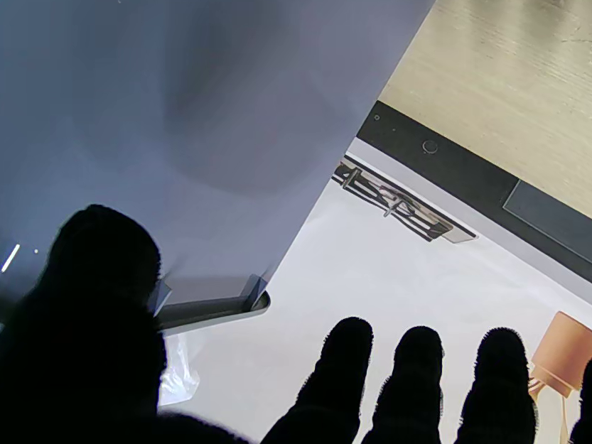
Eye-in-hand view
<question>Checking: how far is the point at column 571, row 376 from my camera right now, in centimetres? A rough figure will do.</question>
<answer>Looks like 48 cm.</answer>
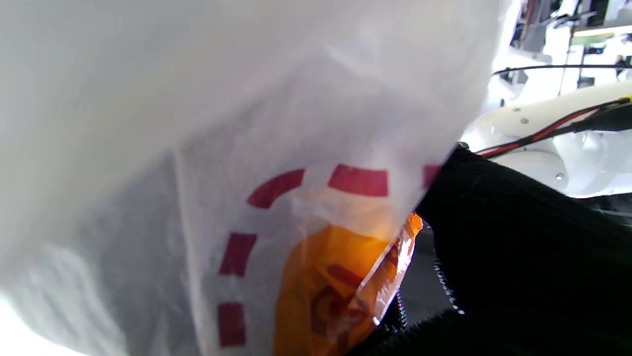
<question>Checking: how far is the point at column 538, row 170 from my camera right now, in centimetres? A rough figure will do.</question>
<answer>Looks like 26 cm.</answer>
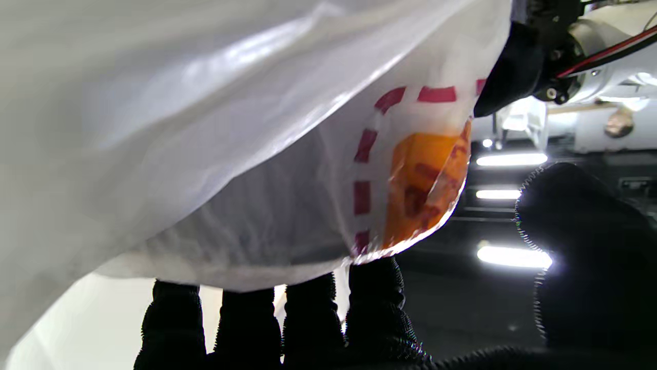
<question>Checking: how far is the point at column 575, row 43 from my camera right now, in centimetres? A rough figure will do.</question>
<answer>Looks like 26 cm.</answer>
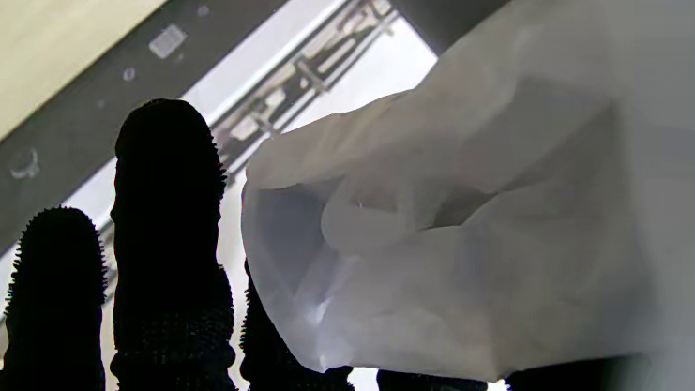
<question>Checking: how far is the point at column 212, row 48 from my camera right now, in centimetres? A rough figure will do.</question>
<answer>Looks like 40 cm.</answer>
